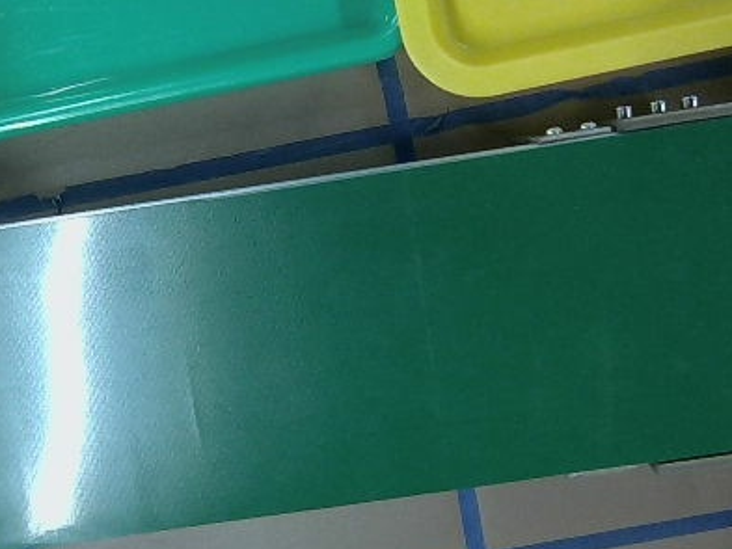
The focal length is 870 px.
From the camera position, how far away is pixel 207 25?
0.430m

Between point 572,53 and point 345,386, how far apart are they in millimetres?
187

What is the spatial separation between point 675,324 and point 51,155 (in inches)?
12.44

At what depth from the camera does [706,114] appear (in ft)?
1.193

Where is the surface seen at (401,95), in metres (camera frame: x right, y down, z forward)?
(0.018, -0.090, 0.435)

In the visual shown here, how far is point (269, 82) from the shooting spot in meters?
0.412

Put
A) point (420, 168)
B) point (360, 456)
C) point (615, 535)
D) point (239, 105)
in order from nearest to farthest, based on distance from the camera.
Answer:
point (420, 168) → point (360, 456) → point (239, 105) → point (615, 535)

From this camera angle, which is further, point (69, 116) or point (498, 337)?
point (69, 116)

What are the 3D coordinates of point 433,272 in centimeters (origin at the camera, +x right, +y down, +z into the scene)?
(2.9, -0.1, 37.9)

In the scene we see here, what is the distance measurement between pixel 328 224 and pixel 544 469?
5.82 inches

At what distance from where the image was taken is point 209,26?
1.411 ft

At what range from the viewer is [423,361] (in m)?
0.387

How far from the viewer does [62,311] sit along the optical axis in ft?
1.275

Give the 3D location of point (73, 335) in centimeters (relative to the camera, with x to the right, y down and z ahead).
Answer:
(-13.1, 2.7, 39.0)

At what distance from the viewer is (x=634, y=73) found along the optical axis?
0.430 meters

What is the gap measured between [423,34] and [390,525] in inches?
10.26

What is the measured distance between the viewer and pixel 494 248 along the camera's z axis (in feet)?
1.234

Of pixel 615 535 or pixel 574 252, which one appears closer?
pixel 574 252

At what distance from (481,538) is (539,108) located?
233mm

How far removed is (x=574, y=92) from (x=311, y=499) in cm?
23.6

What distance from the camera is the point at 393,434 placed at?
0.392 m

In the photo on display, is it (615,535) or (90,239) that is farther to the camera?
(615,535)

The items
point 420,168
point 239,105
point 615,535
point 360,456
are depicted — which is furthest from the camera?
point 615,535
